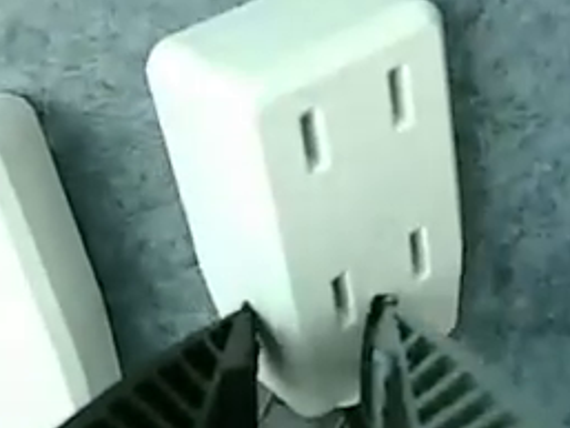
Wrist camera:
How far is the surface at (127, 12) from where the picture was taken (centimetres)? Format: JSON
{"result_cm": 11.4}
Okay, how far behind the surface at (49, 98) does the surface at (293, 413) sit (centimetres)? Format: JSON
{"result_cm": 2.2}
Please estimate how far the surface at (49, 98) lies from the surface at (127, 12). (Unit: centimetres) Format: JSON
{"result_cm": 1.4}
